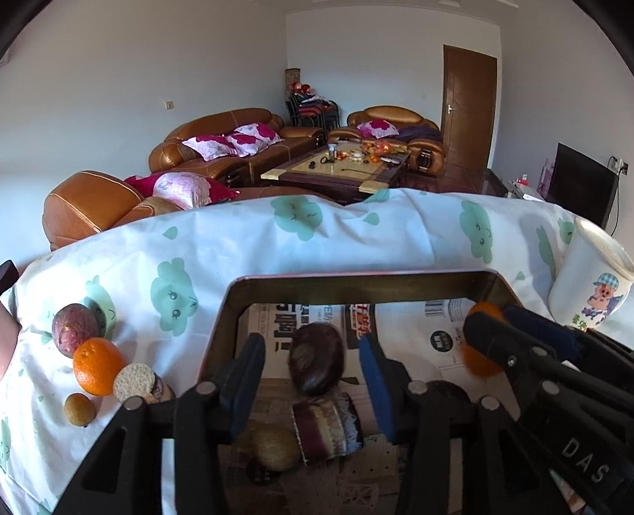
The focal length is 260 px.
Question: How far away from the viewer does the surface at (117, 153) sit?
Answer: 64.5 inches

Question: Compute the depth of the surface at (509, 159) in camera coordinates.
Answer: 102.6 inches

Question: How far is the surface at (194, 354) from where the picture was taken?
Answer: 6.1 inches

Question: I'd like the distance from the camera to the surface at (333, 465).
Answer: 4.0 inches

Question: Need to know the nearer one: the surface at (367, 342) or the surface at (300, 253).
Answer: The surface at (367, 342)

Question: Distance of the surface at (109, 388) from the lens?
Answer: 4.6 inches

